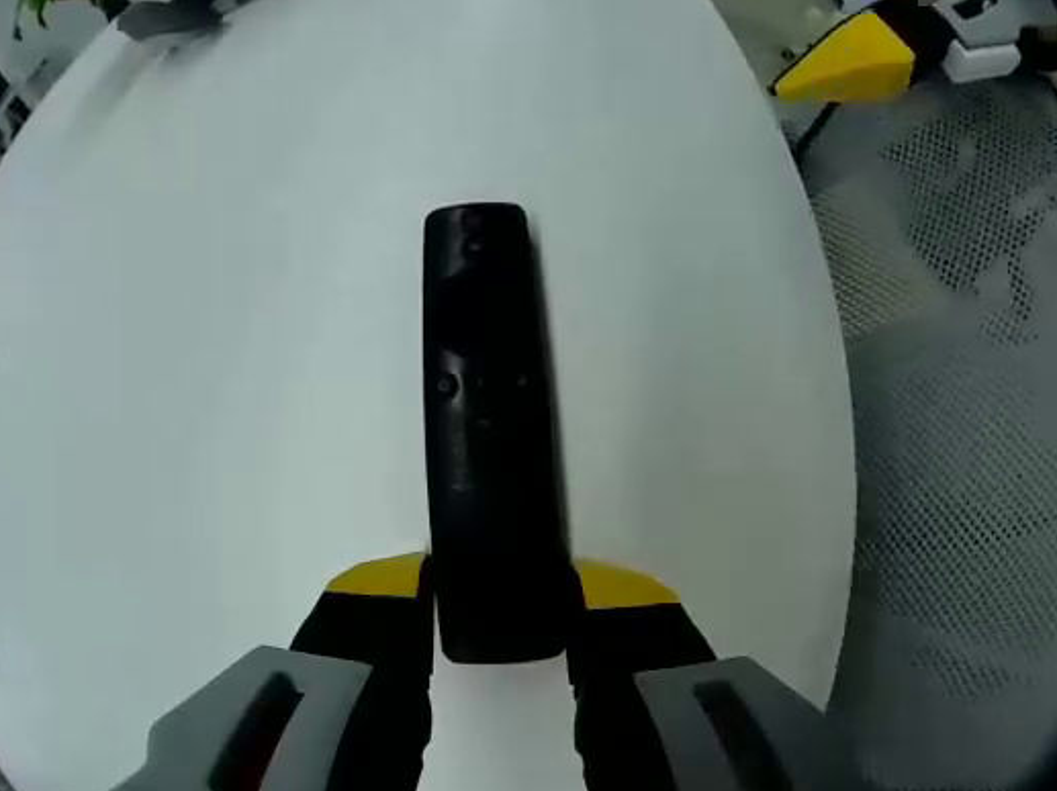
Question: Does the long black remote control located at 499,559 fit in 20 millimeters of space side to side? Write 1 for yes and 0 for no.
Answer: 0

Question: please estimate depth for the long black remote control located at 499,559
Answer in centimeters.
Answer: 10.6 centimeters

